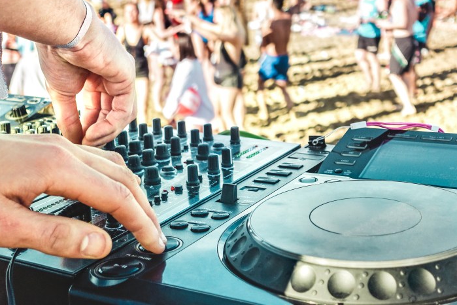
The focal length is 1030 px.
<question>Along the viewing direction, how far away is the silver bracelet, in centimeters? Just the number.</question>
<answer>103</answer>
